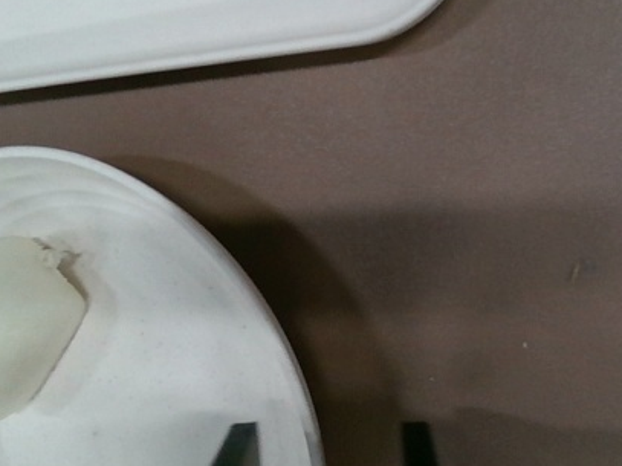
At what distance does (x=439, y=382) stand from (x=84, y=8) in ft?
0.53

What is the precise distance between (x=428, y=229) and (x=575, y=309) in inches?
1.72

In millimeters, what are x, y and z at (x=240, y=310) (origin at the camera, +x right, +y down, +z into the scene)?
(-20, 23, 175)

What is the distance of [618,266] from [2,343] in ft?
0.59

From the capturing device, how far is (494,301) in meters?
0.16

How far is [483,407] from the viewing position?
0.524 ft

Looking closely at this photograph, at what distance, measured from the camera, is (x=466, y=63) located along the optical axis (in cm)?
15.2

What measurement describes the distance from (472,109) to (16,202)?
15.5cm

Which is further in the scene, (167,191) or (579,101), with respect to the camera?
(167,191)

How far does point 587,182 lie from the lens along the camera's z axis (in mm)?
143

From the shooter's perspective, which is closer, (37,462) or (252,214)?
(252,214)

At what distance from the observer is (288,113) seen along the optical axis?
0.18 m

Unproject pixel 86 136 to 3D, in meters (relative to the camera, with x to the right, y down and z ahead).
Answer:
(-0.076, -0.033, 0.210)

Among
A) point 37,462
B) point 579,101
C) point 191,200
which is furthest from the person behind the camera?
point 37,462

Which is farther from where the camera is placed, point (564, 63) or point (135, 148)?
point (135, 148)

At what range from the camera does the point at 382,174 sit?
16.6 centimetres

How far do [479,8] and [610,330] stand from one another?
0.294ft

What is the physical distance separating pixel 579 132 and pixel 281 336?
0.10 m

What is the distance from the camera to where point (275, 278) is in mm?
184

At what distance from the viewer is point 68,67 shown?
20.2 cm

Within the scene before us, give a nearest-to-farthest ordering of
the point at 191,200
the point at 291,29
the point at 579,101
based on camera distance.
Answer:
the point at 579,101
the point at 291,29
the point at 191,200

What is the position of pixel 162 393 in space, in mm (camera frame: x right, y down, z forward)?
(-49, 53, 200)

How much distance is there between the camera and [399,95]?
161 mm
